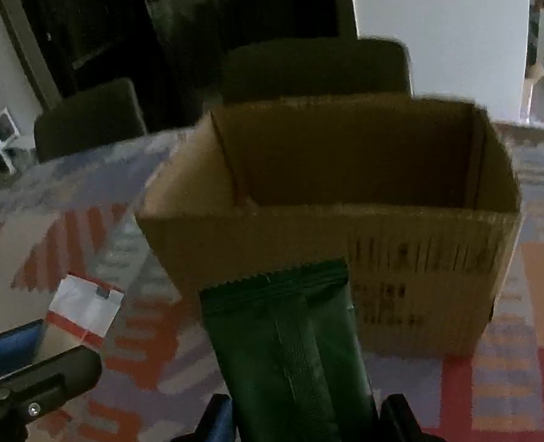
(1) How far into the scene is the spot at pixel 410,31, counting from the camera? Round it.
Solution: around 114 cm
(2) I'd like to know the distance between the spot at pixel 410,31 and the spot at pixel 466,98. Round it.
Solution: around 33 cm
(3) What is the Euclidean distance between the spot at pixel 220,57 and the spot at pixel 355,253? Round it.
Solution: around 153 cm
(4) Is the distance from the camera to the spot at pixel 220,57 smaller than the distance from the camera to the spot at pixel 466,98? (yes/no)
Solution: no
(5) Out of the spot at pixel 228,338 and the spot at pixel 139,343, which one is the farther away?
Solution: the spot at pixel 139,343
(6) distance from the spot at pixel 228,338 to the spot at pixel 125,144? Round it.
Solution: around 74 cm
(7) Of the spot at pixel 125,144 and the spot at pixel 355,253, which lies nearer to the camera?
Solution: the spot at pixel 355,253
